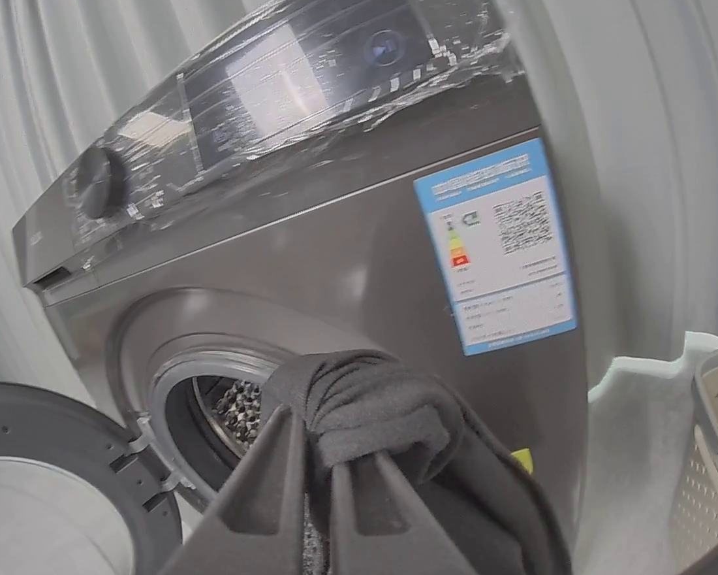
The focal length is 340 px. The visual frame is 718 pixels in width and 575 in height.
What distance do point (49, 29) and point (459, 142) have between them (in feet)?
4.586

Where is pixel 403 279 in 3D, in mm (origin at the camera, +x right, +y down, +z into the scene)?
(25, -4, 198)

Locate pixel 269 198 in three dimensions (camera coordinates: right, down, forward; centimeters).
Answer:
(-5.3, -5.2, 19.4)

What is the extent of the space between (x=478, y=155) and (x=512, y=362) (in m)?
0.125

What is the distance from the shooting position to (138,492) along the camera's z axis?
370 millimetres

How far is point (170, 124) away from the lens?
0.622ft

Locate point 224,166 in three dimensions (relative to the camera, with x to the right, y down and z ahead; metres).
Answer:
(-0.080, -0.071, 0.183)

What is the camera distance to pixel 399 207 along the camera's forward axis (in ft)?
0.589

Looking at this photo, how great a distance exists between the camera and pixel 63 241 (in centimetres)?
26.7

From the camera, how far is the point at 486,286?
0.617 feet

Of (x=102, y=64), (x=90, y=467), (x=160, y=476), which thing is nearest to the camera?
(x=90, y=467)

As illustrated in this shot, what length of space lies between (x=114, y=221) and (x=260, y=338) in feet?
0.505

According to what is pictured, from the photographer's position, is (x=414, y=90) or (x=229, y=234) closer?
(x=414, y=90)

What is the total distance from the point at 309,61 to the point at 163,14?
0.911 metres

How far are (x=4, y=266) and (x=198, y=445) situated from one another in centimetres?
189.1

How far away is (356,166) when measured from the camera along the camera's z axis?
0.174 metres

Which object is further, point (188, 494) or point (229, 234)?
point (188, 494)

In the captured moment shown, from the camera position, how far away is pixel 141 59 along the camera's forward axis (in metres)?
0.650

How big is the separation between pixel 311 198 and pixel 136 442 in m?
0.423

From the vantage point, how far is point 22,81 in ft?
2.431

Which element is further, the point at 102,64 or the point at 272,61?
the point at 102,64

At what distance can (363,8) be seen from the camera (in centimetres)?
13.6

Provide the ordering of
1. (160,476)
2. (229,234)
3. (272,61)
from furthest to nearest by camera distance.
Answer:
(160,476)
(229,234)
(272,61)
